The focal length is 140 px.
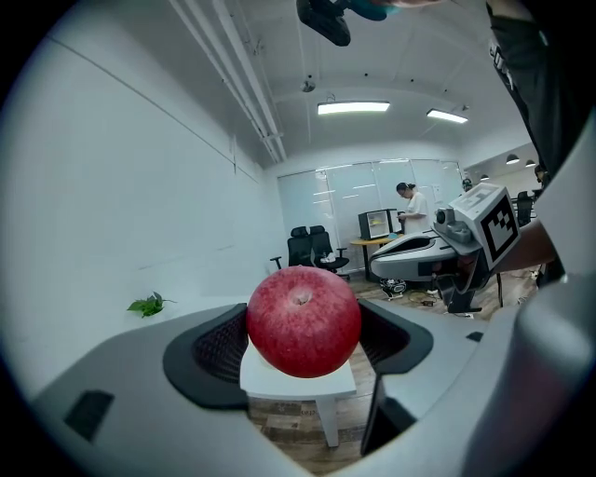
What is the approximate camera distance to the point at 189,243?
84.7cm

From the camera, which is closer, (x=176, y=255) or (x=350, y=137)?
(x=176, y=255)

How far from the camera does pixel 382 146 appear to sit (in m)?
2.620

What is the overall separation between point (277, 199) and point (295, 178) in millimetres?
604

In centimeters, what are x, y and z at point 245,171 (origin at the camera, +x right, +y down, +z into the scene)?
(-82.6, -99.6, 193.7)

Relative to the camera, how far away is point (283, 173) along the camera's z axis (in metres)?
2.839

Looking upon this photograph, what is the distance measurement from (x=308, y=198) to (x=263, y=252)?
1.447 m

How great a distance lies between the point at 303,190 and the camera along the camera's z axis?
2.850 meters

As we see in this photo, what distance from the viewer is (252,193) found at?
213.9 cm

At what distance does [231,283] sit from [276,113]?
2.601 m

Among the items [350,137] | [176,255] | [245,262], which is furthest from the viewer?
[350,137]

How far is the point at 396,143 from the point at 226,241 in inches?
156.52

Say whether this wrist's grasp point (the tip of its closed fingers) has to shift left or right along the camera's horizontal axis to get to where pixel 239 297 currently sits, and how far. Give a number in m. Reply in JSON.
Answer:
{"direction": "left", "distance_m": 0.393}

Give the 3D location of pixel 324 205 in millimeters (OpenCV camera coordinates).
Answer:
(510, -667, 2846)

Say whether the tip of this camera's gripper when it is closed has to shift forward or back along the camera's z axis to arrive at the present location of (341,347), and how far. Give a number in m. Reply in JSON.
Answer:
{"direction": "back", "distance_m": 0.057}

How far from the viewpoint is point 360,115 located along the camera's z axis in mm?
2502

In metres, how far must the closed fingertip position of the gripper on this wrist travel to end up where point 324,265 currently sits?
2.394

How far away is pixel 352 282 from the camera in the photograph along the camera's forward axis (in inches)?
94.88

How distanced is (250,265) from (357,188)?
8.314ft

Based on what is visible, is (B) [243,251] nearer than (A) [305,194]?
Yes

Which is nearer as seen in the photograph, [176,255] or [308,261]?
[176,255]

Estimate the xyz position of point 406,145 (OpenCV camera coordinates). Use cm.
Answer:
(257.9, -222.6, 255.5)

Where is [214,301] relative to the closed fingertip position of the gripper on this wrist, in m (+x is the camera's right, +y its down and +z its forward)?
(-0.557, 0.359, 0.669)

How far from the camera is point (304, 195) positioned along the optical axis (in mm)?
2856

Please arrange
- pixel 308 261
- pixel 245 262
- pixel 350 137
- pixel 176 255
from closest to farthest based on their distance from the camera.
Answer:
pixel 176 255, pixel 245 262, pixel 308 261, pixel 350 137

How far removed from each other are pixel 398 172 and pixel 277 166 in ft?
8.966

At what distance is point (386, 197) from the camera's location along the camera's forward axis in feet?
8.926
